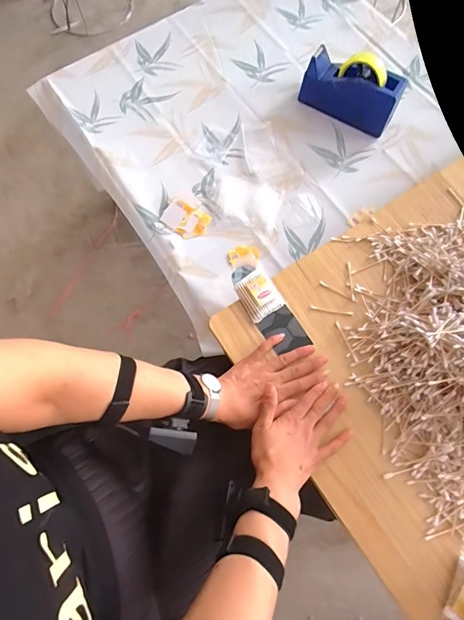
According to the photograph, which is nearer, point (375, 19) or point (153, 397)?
point (153, 397)

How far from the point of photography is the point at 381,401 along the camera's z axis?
547 mm

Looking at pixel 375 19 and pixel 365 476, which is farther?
pixel 375 19

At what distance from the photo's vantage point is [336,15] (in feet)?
2.965

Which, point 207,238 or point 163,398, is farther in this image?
point 207,238

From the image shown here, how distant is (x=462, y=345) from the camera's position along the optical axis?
1.629 feet

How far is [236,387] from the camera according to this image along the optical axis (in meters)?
0.518

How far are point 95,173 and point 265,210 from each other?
0.383 m

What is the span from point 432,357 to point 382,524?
244mm

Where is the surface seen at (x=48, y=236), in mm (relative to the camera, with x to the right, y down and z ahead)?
(-635, -254, 1240)

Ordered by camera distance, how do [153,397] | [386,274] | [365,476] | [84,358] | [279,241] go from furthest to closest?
1. [279,241]
2. [386,274]
3. [365,476]
4. [153,397]
5. [84,358]

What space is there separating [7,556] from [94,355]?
188 mm

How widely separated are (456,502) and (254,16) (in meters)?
1.097

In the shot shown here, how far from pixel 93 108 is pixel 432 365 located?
2.793 feet

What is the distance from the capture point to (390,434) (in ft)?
1.764

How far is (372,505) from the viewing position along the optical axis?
505 mm

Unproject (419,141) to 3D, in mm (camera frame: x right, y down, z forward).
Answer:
(409, -365, 779)

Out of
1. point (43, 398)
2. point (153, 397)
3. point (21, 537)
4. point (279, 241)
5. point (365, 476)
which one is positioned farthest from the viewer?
point (279, 241)

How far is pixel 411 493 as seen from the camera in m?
0.513

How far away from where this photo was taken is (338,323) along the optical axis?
0.593 meters

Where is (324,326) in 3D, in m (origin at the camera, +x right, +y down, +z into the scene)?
(0.153, 0.027, 0.593)

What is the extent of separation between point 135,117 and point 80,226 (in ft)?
1.796

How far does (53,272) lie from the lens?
1.235 metres
